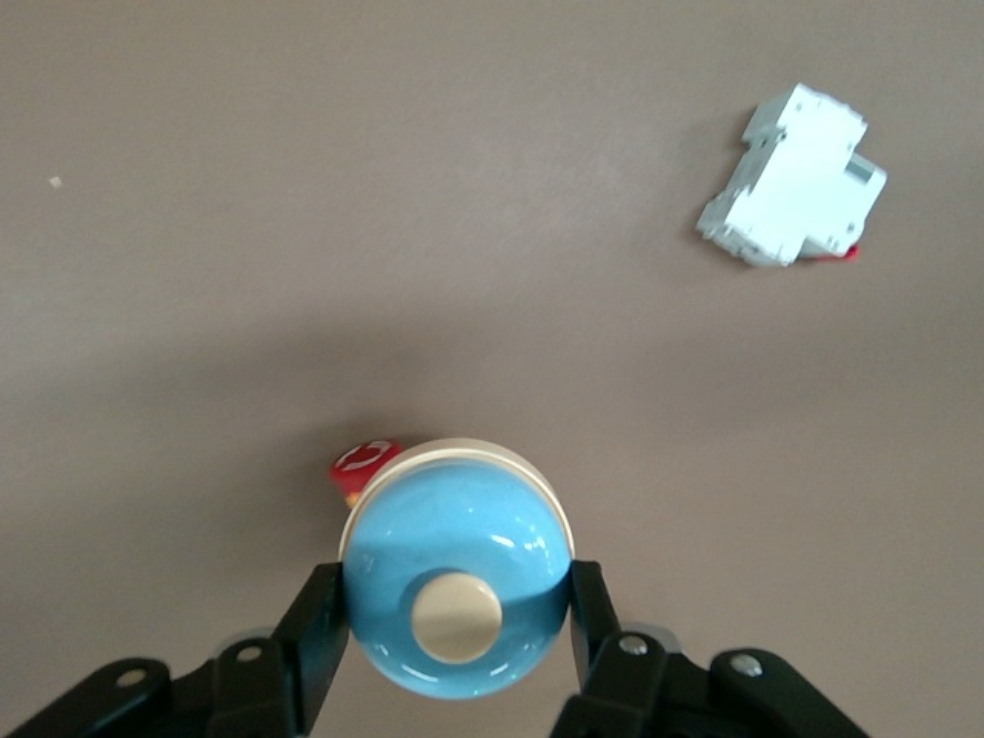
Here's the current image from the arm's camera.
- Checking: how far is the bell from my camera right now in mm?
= 128
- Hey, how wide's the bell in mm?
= 54
